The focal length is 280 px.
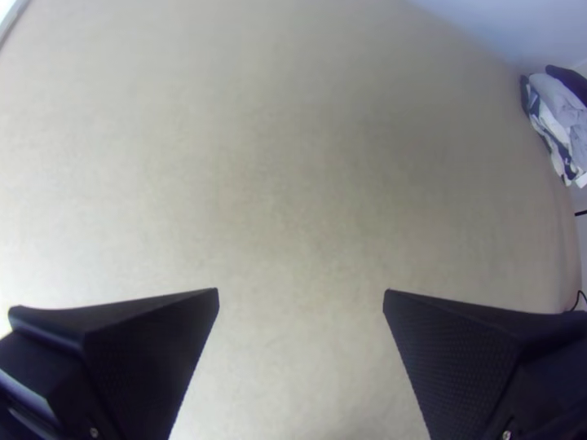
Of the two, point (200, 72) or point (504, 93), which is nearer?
point (200, 72)

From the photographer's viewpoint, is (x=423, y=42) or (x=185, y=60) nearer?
(x=185, y=60)

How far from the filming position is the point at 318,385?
0.625 feet

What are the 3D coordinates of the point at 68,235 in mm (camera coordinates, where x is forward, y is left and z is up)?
(152, 159, -10)

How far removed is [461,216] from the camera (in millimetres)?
281

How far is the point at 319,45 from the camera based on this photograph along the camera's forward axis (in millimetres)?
261

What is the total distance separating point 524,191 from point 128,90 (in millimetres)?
571

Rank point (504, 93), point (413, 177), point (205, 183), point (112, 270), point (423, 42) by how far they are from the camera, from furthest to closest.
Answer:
point (504, 93)
point (423, 42)
point (413, 177)
point (205, 183)
point (112, 270)

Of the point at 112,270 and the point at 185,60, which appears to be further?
the point at 185,60

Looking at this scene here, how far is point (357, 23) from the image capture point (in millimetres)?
296

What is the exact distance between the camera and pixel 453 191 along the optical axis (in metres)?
0.28

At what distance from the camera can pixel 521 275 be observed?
0.32 m

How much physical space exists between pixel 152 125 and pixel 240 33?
5.22 inches

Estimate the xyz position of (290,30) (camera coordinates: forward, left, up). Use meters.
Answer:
(0.253, 0.004, 0.204)

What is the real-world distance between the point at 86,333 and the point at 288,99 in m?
0.23

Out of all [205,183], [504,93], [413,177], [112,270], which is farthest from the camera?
[504,93]

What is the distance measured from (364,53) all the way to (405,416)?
1.305ft

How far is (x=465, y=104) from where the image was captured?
342 mm

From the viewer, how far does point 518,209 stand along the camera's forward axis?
0.34 meters

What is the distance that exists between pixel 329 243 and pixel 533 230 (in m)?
0.41

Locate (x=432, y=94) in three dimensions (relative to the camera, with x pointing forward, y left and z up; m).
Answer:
(0.312, -0.182, 0.166)

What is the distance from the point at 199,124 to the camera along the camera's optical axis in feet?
0.66

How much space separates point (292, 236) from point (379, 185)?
98 mm
